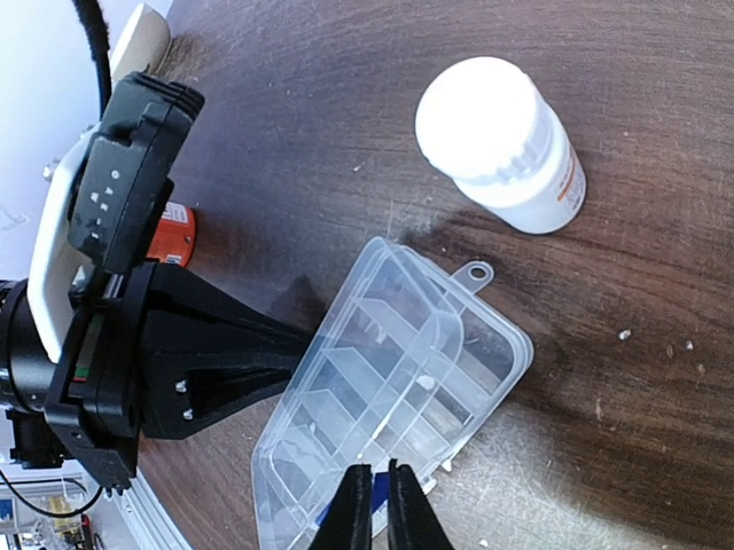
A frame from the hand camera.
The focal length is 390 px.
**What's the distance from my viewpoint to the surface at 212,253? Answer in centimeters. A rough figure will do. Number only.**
25

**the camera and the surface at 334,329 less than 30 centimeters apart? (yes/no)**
yes

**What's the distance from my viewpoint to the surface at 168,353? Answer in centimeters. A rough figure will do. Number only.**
12

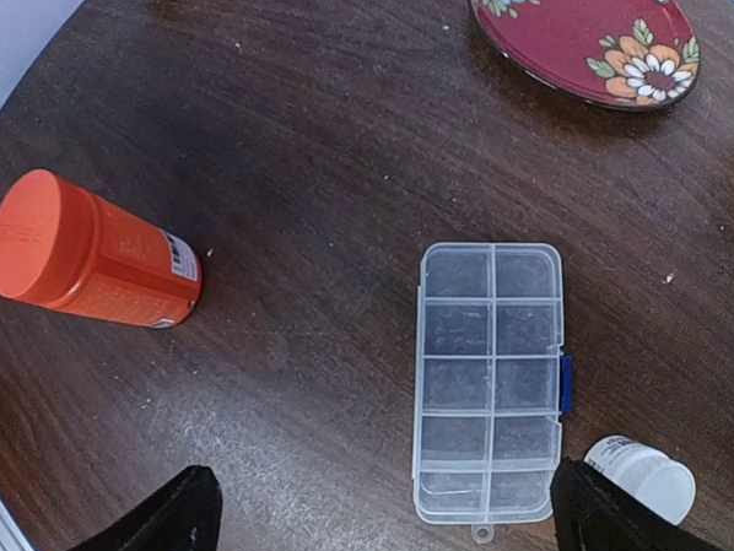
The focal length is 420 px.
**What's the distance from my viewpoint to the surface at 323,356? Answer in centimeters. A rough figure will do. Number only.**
20

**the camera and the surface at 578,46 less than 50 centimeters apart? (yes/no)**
yes

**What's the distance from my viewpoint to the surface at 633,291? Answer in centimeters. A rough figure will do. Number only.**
18

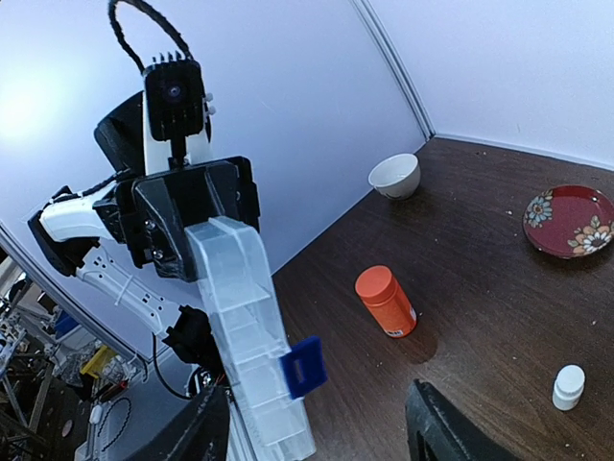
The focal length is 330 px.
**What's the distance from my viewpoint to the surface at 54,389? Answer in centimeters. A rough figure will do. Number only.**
282

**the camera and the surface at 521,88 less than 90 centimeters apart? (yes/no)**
yes

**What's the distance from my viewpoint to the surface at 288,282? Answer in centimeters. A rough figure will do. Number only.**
70

